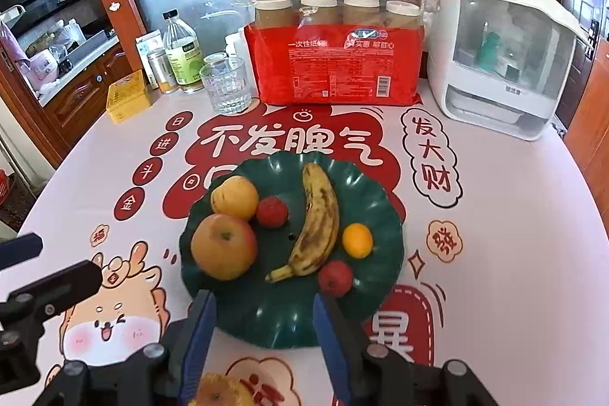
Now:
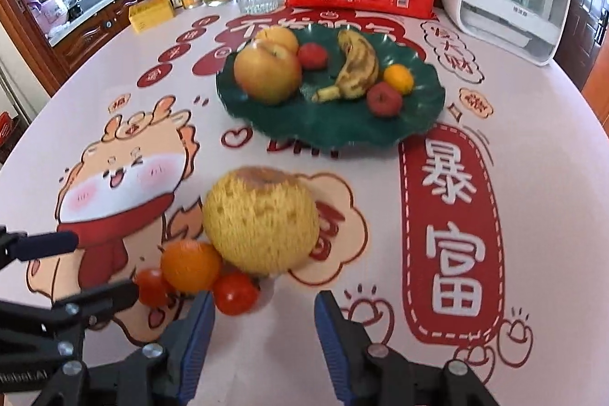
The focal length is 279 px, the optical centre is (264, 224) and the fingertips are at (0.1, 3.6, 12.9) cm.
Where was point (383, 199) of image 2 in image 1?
[318, 382]
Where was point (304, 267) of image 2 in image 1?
out of view
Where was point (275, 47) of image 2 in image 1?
[229, 223]
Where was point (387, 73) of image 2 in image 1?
[345, 237]
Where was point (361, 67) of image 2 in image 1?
[315, 242]
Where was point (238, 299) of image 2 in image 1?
out of view
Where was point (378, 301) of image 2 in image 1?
out of view
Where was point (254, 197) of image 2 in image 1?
out of view
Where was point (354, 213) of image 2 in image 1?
[293, 394]
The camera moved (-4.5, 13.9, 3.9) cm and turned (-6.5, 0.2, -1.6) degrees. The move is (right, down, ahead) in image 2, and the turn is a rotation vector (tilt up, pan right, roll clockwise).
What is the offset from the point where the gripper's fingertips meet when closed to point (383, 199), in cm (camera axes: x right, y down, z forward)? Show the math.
In image 1: (318, 382)
Lens distortion: too large to triangulate
Estimated depth ≈ 19.9 cm
Right of the camera ≈ 9.1 cm
Down from the camera ≈ -1.9 cm
From the fingertips = (right, down, depth) − fingertips = (9.1, -1.9, 19.9) − (0.1, 3.6, 12.9) = (9.0, -5.5, 7.0) cm
Would the fingertips close on that exact spot? no
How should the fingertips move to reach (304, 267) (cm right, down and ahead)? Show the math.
In image 1: out of view, so can't triangulate
Estimated depth ≈ 18.5 cm
Right of the camera = (x − centre x) × depth / focal length = (304 − 264) × 18.5 / 279 = 2.7 cm
Down from the camera = (y − centre y) × depth / focal length = (267 − 224) × 18.5 / 279 = 2.9 cm
From the fingertips = (right, down, depth) − fingertips = (2.7, 2.9, 18.5) − (0.1, 3.6, 12.9) = (2.6, -0.7, 5.6) cm
Would the fingertips close on that exact spot? no
